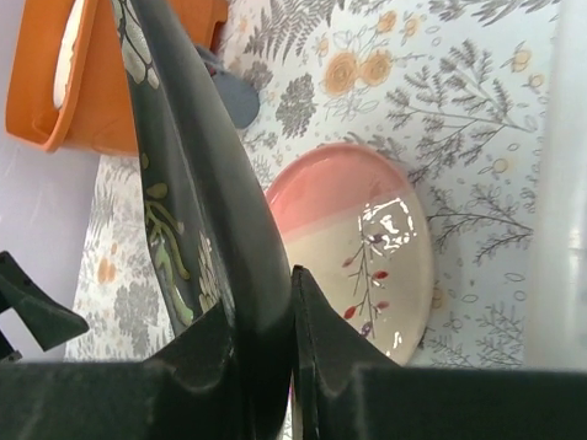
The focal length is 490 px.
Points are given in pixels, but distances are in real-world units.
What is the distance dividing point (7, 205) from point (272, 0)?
1.998 ft

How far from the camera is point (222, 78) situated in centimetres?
47.3

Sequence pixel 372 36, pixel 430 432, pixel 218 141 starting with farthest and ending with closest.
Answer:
pixel 372 36 → pixel 218 141 → pixel 430 432

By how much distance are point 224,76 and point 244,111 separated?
42mm

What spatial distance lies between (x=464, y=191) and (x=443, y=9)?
0.138 m

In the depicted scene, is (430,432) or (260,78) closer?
(430,432)

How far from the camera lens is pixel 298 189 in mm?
437

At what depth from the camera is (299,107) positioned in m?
0.463

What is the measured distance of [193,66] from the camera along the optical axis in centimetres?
12.2

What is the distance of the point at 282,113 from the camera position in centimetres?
48.3

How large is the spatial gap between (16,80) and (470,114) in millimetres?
726

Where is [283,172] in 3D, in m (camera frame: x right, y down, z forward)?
(-0.009, -0.044, 0.447)

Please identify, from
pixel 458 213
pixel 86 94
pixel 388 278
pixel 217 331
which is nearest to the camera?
pixel 217 331

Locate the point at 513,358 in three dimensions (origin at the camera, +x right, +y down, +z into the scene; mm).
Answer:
(129, 81, 286)

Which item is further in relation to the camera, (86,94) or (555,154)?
(86,94)

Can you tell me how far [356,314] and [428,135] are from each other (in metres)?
0.143

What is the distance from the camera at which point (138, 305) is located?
678 millimetres

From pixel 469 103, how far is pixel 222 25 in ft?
1.244

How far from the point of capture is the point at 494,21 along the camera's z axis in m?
0.321

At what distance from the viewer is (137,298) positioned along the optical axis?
68.5 cm

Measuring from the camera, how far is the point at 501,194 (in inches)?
11.94

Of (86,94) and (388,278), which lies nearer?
(388,278)

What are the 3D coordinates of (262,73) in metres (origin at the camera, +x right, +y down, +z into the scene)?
(-0.033, -0.158, 0.518)
